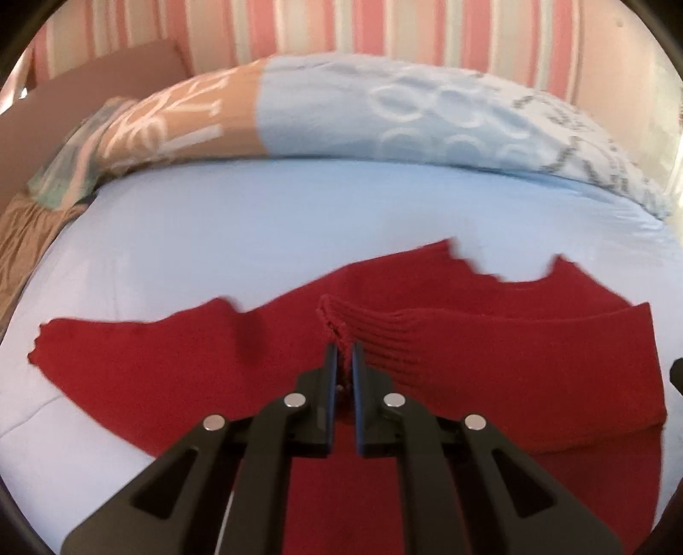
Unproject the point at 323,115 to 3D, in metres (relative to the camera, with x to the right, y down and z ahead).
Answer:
(-0.029, -0.259, 0.355)

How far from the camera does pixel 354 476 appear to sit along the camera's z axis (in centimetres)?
10.4

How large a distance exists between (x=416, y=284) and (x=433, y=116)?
0.986 feet

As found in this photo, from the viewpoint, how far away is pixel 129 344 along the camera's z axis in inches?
7.06

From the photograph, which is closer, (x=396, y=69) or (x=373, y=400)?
(x=373, y=400)

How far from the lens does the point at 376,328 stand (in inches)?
6.23

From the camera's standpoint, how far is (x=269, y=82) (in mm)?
361

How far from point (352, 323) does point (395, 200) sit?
21.0 centimetres

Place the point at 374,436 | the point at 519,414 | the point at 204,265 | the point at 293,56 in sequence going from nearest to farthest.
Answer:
the point at 374,436
the point at 519,414
the point at 204,265
the point at 293,56

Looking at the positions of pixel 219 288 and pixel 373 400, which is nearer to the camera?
pixel 373 400

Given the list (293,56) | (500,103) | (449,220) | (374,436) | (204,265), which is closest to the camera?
(374,436)

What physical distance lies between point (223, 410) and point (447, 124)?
45.1 centimetres

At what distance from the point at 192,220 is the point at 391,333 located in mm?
304

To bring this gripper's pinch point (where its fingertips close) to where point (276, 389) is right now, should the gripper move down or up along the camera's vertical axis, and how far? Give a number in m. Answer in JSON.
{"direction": "down", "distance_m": 0.035}

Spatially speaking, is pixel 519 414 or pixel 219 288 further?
pixel 219 288

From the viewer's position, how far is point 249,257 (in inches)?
10.18

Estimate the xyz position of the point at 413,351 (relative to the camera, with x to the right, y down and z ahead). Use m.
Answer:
(0.043, 0.043, 0.149)

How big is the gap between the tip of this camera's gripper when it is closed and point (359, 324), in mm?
32

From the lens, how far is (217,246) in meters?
0.27

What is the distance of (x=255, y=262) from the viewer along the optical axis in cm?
25.3

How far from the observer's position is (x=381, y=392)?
0.08 m

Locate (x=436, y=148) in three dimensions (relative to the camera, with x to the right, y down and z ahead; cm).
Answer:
(14.9, -20.9, 36.1)

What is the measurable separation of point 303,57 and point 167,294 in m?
0.50

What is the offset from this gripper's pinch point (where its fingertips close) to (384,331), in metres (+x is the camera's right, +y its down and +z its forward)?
(0.026, -0.003, 0.026)

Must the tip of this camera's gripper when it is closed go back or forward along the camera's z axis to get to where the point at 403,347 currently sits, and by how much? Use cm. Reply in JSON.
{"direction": "forward", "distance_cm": 2.0}

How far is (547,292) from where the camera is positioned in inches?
7.69

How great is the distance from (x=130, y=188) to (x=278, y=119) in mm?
395
